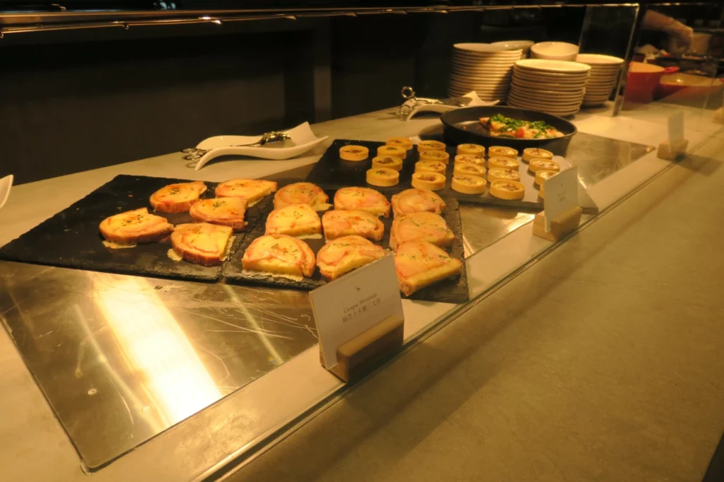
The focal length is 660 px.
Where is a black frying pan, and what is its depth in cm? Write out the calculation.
Position in the image: (479, 134)
Opposite edges: (443, 123), (573, 134)
Apparent size = sqrt((573 - 443)^2 + (134 - 123)^2) = 130 px
Actual size: about 29.4 cm
Depth = focal length * actual size / apparent size = 660 * 29.4 / 130 = 149.3 cm
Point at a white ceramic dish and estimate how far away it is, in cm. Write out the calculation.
Position in the image: (264, 153)
Opposite edges: (199, 148), (327, 137)
Apparent size = sqrt((327 - 199)^2 + (148 - 137)^2) = 128 px
Actual size: about 26.2 cm
Depth = focal length * actual size / apparent size = 660 * 26.2 / 128 = 135.1 cm
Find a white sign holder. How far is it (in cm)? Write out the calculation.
Position in the image: (358, 319)
Opposite edges: (338, 377), (387, 254)
Apparent size = sqrt((387 - 338)^2 + (377 - 254)^2) = 132 px
Actual size: about 14.5 cm
Depth = focal length * actual size / apparent size = 660 * 14.5 / 132 = 72.5 cm
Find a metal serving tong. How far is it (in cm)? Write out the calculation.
Position in the image: (259, 143)
Opposite edges: (184, 156), (288, 134)
Apparent size = sqrt((288 - 184)^2 + (156 - 134)^2) = 106 px
Actual size: about 22.1 cm
Depth = focal length * actual size / apparent size = 660 * 22.1 / 106 = 137.6 cm
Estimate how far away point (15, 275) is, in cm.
88.8
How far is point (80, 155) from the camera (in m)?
1.263
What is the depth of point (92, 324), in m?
0.800
